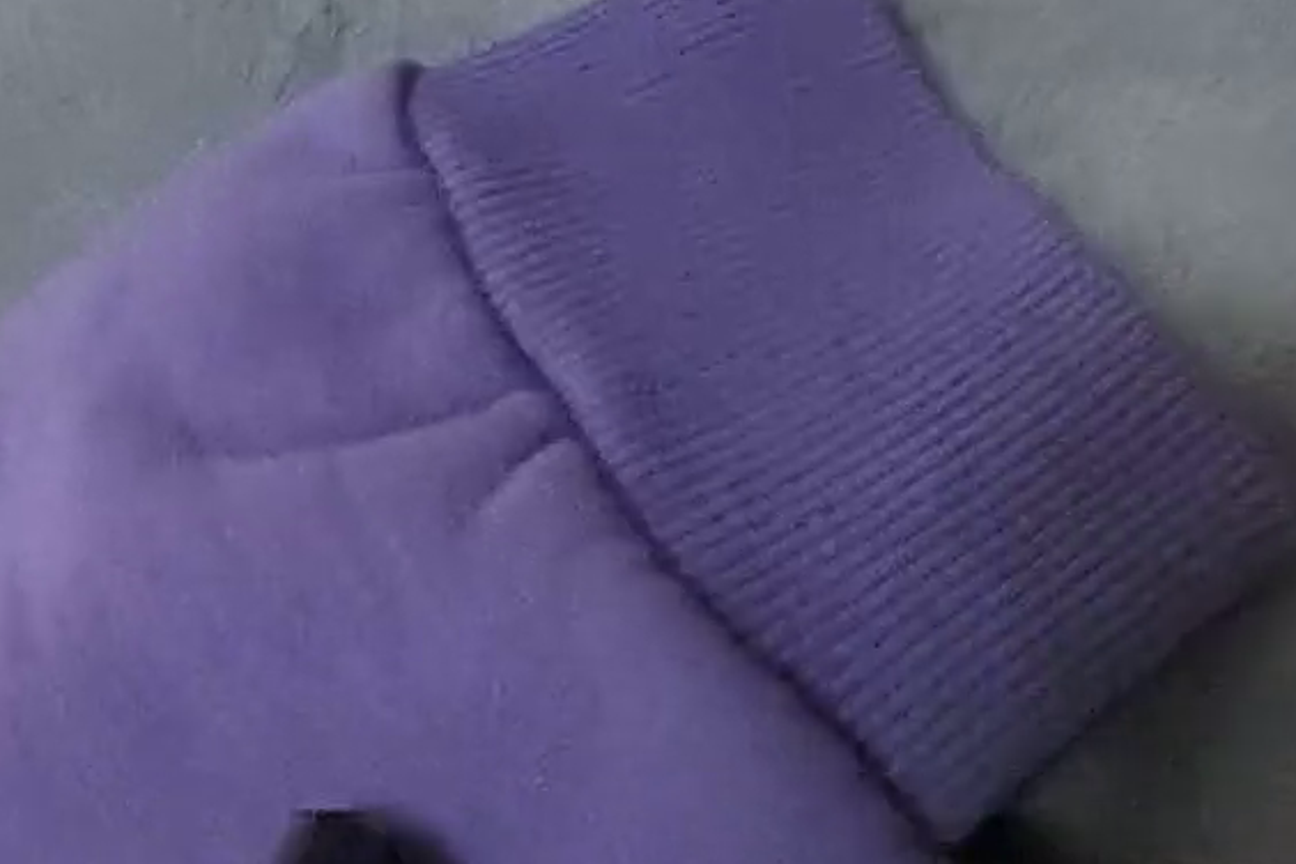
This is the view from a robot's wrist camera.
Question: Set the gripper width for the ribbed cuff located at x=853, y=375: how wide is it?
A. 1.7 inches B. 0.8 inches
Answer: A

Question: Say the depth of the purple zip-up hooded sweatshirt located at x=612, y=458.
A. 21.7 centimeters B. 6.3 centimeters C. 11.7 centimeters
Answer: C

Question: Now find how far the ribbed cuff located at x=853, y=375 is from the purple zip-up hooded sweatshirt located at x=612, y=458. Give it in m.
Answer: 0.021 meters

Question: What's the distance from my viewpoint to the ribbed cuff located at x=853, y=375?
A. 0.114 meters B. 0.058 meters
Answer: A

